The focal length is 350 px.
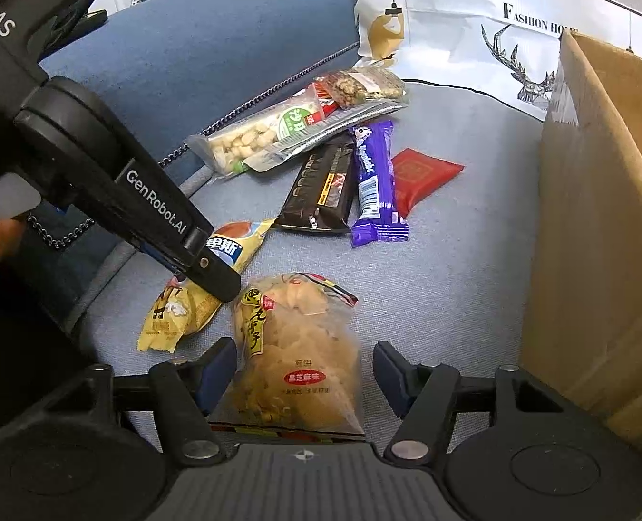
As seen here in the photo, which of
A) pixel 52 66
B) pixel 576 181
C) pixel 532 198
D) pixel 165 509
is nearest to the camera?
pixel 165 509

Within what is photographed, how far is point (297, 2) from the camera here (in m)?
0.336

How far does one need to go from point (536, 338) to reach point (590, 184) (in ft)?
0.267

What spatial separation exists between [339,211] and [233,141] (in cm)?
11.8

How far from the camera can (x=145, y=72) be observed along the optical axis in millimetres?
219

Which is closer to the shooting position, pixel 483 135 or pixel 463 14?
pixel 483 135

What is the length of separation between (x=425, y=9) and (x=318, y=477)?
0.605m

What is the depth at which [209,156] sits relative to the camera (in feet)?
0.935

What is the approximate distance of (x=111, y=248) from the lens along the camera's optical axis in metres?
0.237

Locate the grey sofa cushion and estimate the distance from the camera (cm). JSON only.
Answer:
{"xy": [452, 287], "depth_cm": 21.4}

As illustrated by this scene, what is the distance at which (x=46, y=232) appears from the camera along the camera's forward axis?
18.2cm

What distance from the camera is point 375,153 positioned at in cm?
25.6

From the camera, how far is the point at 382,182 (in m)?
0.238

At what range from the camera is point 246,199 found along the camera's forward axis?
0.930 ft

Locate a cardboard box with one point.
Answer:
(608, 229)

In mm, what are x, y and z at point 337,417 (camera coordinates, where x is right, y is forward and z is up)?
(6, 113, -53)

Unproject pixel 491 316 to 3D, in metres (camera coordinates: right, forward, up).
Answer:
(0.104, 0.198, -0.034)

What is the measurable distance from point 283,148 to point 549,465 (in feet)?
0.913

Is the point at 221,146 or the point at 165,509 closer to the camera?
the point at 165,509
